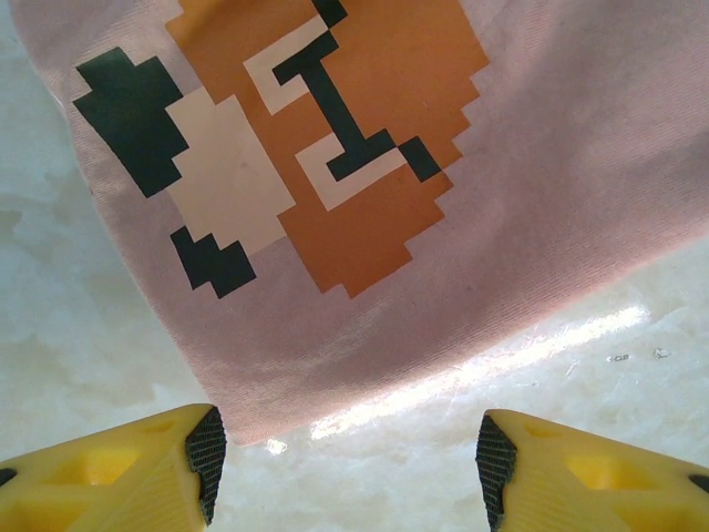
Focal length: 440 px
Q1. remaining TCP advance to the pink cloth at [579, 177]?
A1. Approx. 3.1 inches.

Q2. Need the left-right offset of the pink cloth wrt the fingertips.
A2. Right 3.1 inches.

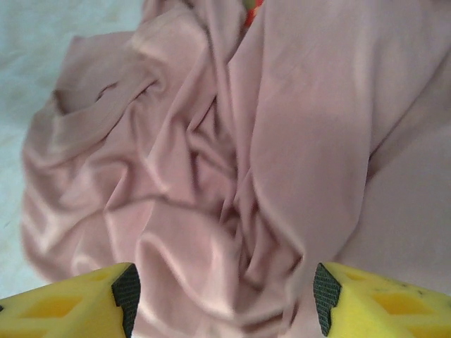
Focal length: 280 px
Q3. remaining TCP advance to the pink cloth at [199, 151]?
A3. Approx. 5.0 inches.

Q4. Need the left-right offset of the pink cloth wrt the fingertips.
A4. Left 0.8 inches.

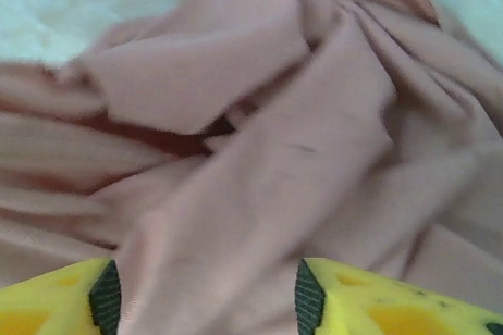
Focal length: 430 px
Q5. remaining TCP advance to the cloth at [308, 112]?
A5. Approx. 4.9 inches.

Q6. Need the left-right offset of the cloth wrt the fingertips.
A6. Right 2.0 inches.

